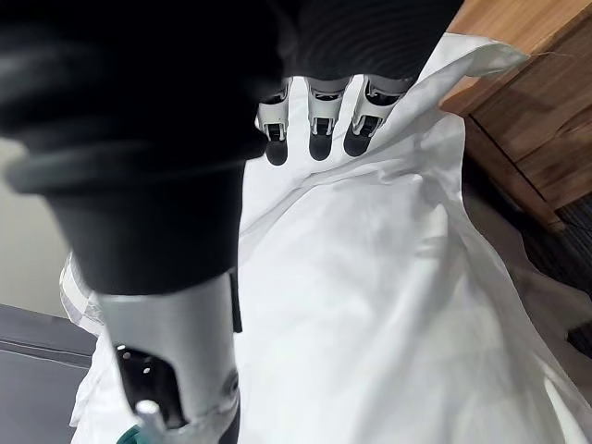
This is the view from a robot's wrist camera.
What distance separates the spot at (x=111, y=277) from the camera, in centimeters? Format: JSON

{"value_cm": 6.0}

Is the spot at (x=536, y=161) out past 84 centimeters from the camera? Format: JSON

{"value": false}

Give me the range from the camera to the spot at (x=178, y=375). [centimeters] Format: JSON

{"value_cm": 6.8}

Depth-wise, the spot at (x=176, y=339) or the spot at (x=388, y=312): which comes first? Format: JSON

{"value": "spot at (x=176, y=339)"}

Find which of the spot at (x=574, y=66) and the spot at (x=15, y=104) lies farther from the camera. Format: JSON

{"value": "spot at (x=574, y=66)"}

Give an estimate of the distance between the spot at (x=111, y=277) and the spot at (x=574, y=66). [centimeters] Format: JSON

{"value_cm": 55.5}

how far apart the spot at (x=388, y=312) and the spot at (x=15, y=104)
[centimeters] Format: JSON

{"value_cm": 17.3}

